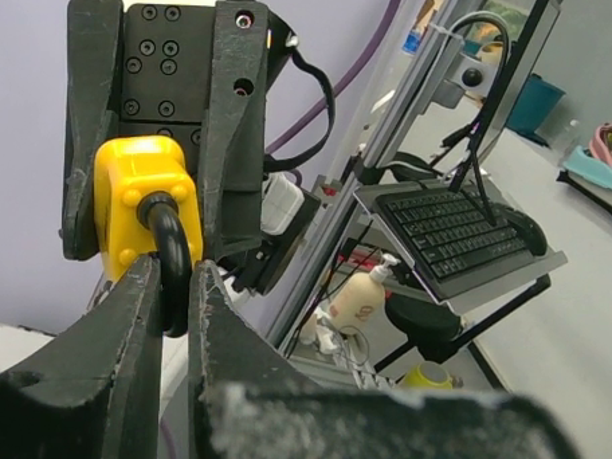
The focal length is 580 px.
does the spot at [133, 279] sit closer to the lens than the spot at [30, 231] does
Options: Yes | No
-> Yes
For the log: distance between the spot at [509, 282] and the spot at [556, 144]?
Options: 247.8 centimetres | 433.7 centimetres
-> 247.8 centimetres
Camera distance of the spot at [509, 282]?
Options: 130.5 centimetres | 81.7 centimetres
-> 81.7 centimetres
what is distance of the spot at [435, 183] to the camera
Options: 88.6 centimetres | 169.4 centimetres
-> 88.6 centimetres
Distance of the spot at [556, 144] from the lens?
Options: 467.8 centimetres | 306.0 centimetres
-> 306.0 centimetres
